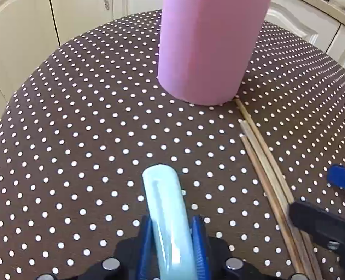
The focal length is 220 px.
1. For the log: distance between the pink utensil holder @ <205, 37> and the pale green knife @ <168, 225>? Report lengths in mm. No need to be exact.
around 122 millimeters
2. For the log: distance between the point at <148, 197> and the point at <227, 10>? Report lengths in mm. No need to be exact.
around 128 millimeters
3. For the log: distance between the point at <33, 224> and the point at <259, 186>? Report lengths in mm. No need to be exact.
around 159 millimeters
